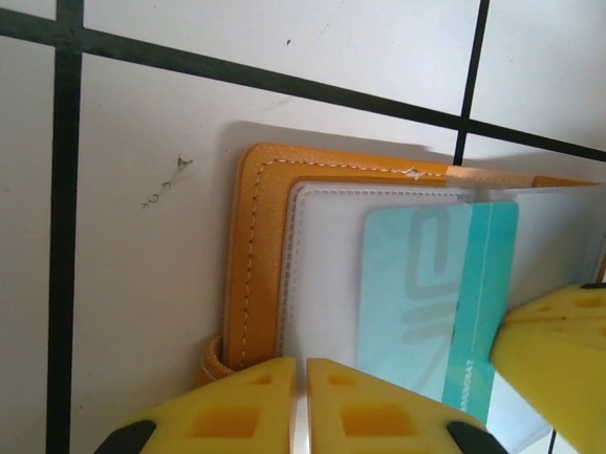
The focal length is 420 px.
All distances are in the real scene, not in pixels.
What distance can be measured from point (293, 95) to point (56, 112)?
0.148 feet

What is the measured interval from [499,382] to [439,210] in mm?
70

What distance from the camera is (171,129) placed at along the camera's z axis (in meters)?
0.077

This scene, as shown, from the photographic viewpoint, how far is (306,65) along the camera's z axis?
8.9cm

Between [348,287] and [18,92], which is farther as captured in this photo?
[348,287]

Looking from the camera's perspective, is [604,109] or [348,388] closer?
[348,388]

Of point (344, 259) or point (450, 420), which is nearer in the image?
point (450, 420)

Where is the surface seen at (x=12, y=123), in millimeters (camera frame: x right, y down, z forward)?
(-46, -16, 64)

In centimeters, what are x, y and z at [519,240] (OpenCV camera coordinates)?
(6.6, 0.4, 12.8)

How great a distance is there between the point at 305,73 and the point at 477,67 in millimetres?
58

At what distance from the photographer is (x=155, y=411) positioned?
6.7 cm

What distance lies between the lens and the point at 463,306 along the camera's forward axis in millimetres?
118

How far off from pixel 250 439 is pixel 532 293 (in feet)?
0.381

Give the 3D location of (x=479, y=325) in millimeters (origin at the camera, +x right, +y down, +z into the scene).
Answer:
(52, 29, 123)

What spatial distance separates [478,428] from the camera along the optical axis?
0.205ft

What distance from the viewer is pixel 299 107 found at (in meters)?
0.090

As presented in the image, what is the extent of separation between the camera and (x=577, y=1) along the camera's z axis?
0.136 metres

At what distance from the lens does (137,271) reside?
0.078 m

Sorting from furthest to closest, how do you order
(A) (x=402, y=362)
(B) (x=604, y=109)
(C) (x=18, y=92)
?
(B) (x=604, y=109)
(A) (x=402, y=362)
(C) (x=18, y=92)

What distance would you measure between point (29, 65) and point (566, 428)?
0.473 feet

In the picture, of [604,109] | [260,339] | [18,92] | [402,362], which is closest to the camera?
[18,92]

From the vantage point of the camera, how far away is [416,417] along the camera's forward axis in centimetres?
6.5
